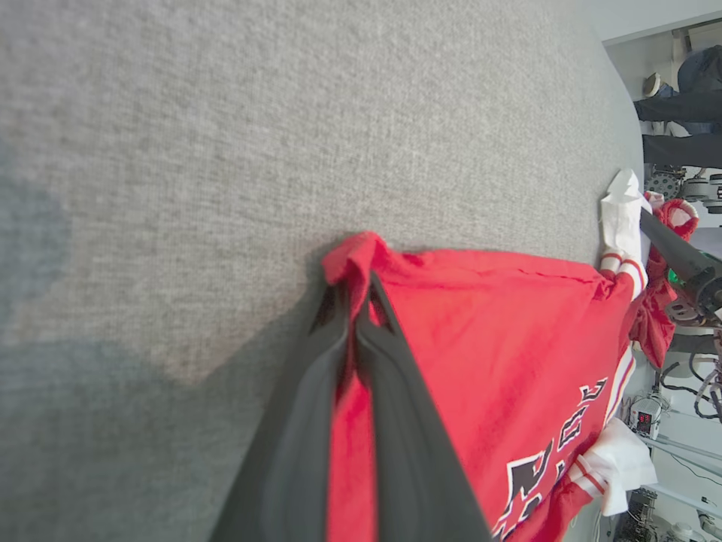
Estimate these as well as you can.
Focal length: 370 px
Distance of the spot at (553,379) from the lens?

21.6 cm

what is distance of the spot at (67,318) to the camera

5.9 cm

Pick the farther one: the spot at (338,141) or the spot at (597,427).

the spot at (597,427)

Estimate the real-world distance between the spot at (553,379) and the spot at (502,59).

17.1 cm

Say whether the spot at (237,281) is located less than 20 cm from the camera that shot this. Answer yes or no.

yes

